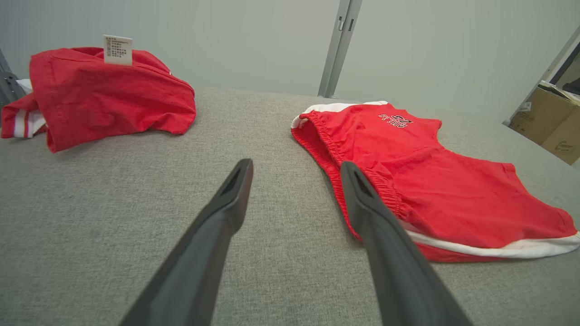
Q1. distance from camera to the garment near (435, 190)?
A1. Roughly 26.0 centimeters.

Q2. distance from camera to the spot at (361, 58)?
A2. Roughly 74.0 centimeters.

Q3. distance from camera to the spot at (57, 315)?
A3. Roughly 12.8 centimeters.

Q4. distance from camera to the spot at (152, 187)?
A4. Roughly 20.9 centimeters.

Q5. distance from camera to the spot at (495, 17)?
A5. Roughly 71.3 centimeters.

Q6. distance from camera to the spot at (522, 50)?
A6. Roughly 80.2 centimeters.

